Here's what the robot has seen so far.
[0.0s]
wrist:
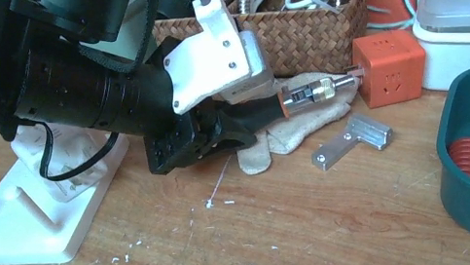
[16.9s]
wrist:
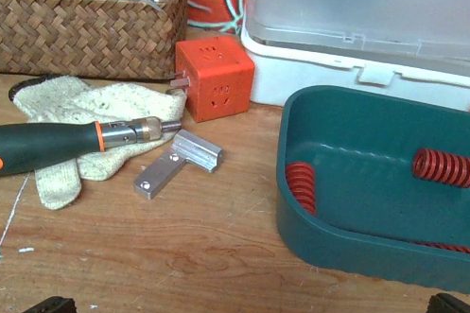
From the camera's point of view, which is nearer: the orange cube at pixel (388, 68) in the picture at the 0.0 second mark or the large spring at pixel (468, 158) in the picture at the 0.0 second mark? The large spring is closer to the camera.
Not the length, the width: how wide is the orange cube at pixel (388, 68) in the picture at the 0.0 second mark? Roughly 2.4 in.
